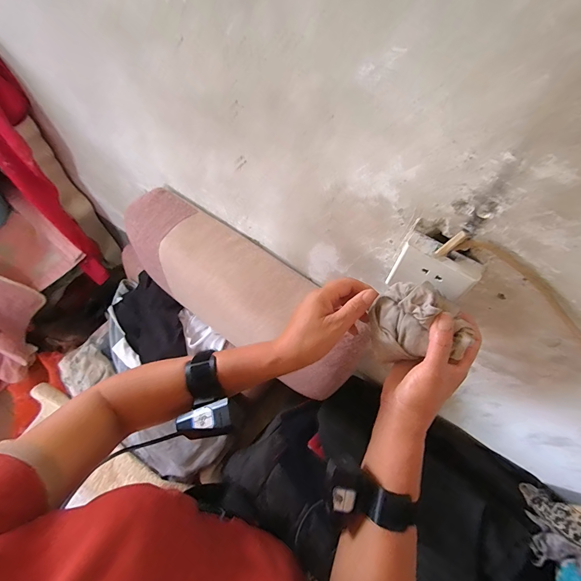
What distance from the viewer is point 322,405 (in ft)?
2.547

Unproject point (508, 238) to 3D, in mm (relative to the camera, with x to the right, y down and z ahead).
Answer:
(218, -52, 335)

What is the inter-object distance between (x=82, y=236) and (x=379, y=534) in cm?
125.6

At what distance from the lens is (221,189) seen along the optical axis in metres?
0.589

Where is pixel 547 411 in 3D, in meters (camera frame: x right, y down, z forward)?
(0.379, 0.178, 0.492)

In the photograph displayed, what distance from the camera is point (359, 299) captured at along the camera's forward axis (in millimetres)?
372

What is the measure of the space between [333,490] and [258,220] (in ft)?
1.407

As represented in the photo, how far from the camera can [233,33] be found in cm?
36.1

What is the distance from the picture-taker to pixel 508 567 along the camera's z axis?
569mm

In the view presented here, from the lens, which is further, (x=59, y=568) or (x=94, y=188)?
(x=94, y=188)

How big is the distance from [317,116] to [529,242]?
25.1 centimetres

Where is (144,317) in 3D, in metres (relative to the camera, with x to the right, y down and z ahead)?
(-0.379, 0.070, 0.854)

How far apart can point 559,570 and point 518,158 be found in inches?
28.53

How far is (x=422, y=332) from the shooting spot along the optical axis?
0.352 meters

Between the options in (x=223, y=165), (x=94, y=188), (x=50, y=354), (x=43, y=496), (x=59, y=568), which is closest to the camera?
(x=59, y=568)

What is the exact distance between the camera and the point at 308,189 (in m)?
0.456

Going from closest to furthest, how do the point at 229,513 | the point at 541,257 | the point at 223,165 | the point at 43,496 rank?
1. the point at 43,496
2. the point at 541,257
3. the point at 229,513
4. the point at 223,165

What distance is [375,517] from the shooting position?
1.102 ft

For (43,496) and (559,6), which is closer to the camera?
(559,6)

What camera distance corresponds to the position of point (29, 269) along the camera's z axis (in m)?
1.180

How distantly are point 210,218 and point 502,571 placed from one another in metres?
0.820

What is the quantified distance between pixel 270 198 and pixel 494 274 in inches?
12.61

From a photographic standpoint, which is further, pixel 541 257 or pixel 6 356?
pixel 6 356
